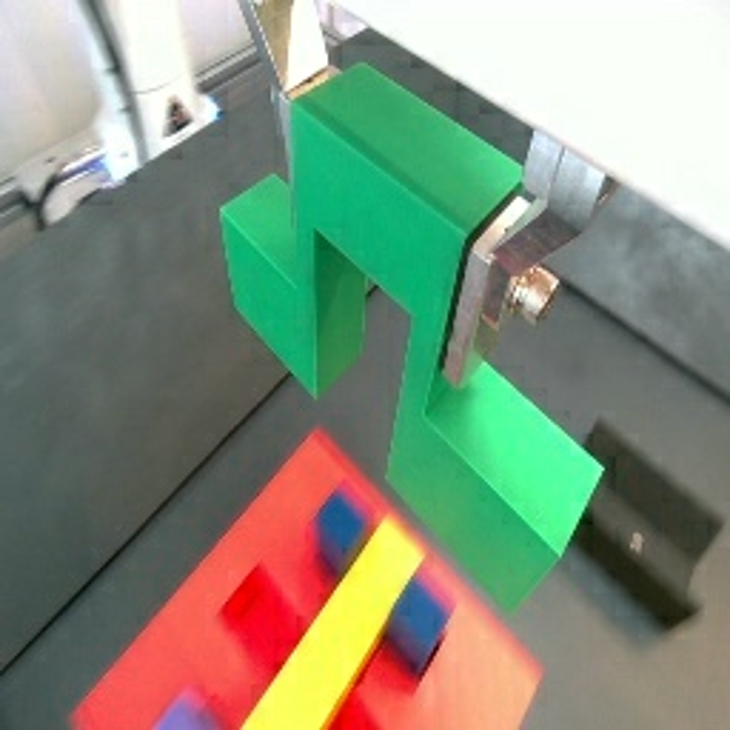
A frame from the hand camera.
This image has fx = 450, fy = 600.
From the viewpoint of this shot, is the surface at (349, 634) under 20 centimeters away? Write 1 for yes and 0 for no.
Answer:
0
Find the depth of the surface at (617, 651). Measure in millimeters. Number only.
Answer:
371
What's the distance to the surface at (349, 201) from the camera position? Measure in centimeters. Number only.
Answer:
13.6
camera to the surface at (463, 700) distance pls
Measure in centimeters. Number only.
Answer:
30.7
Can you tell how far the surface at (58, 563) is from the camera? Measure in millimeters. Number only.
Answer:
374
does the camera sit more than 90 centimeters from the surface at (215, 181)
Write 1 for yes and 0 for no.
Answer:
0
